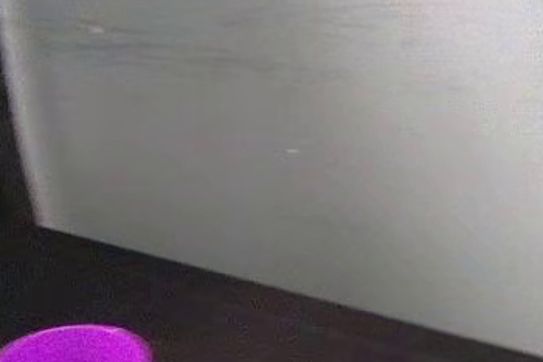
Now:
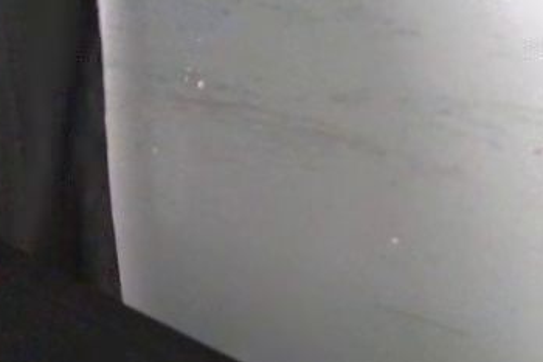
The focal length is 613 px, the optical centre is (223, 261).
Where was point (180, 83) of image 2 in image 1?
[76, 31]
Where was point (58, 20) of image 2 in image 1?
out of view
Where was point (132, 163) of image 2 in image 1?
[41, 120]
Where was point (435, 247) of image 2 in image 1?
[330, 150]
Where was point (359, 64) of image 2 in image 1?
out of view
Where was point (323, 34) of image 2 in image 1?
out of view
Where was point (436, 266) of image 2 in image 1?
[333, 168]
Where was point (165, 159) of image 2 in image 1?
[72, 109]
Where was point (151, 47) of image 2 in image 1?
out of view
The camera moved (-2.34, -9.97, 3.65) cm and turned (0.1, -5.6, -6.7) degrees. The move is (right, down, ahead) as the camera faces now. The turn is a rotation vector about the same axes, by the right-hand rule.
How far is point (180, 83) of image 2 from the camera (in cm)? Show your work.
Match in image 1: (76, 31)
Lens distortion: small
Without the rotation = (76, 31) rotated by (-0.1, 5.6, 6.7) degrees = (165, 24)
Shift in y = 24 - 83 = -59 px
Pixels from centre = 24 - 261 = -237 px
Depth = (focal length * move down - pixels from centre * move ahead) / shift = (613 * (-9.97) - (-237) * 3.65) / (-59) = (-6111.61 - (-865.05)) / (-59) = -5246.56 / (-59) = 88.9 cm
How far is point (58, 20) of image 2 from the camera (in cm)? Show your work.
Match in image 1: out of view, so can't triangulate
Depth by eye ≈ 85.1 cm
